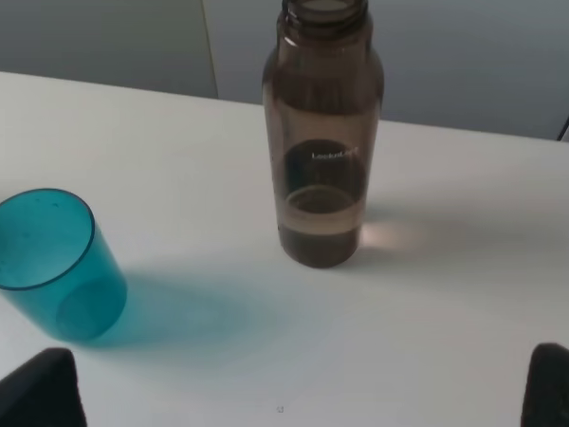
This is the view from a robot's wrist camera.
**Question:** Can you tell how far the point at (550, 98) is from the camera, in centimeters? Tell me briefly.
**Answer:** Approximately 58.2 cm.

**Question:** Work out how far the point at (280, 225) is from the camera's viewpoint. (in centimeters) Tell me briefly.
**Answer:** 42.7 cm, roughly.

**Question:** How far away does the point at (171, 287) sit from the point where this was shot, in centimeters? Tell me briefly.
**Answer:** Somewhere near 43.1 cm.

**Question:** Report the depth difference of the point at (238, 39) with respect to the point at (130, 381). (in centimeters) Tell me briefly.
**Answer:** About 22.4 cm further away.

**Question:** Tell me the distance from the viewpoint to the point at (458, 397). (in centimeters) Answer in a sentence.
**Answer:** The point at (458, 397) sits about 38.2 cm away.

**Question:** Say the depth of the point at (372, 291). (in centimeters) Tell me briefly.
**Answer:** Estimated at 42.7 cm.

